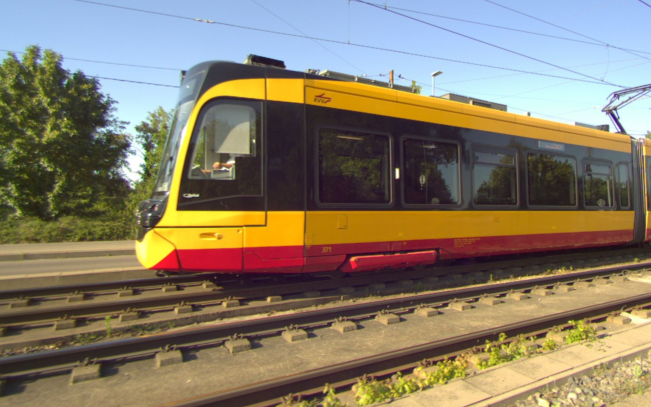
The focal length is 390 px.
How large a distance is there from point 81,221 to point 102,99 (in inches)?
173

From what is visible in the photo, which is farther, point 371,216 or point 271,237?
point 371,216

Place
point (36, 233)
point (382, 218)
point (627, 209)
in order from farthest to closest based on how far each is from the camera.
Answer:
point (36, 233) → point (627, 209) → point (382, 218)

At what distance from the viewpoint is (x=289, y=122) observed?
7372mm

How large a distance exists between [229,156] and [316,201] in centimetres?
146

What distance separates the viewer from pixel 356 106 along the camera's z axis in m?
6.45

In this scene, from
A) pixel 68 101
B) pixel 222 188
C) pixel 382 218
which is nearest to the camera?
pixel 222 188

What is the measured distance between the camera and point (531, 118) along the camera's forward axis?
28.9 feet

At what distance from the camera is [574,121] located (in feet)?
35.2

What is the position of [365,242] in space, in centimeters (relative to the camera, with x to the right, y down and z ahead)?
(68, 62, 649)

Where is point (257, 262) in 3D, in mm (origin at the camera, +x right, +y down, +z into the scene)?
(-1008, 839, 5780)

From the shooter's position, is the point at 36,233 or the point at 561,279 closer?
the point at 561,279

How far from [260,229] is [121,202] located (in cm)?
2248

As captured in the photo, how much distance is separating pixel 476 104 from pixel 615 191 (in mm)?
5989

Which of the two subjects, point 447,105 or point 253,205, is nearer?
point 253,205

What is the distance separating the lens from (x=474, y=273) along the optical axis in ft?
26.7

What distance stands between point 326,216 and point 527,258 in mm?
6076

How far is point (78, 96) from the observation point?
1424 cm

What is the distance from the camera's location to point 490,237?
8007 mm

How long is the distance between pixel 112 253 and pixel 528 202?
37.5ft

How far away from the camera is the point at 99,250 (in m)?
11.6

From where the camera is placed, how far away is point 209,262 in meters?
5.62

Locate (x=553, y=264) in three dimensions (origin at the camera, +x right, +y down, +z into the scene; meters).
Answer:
(5.56, 1.43, 9.27)
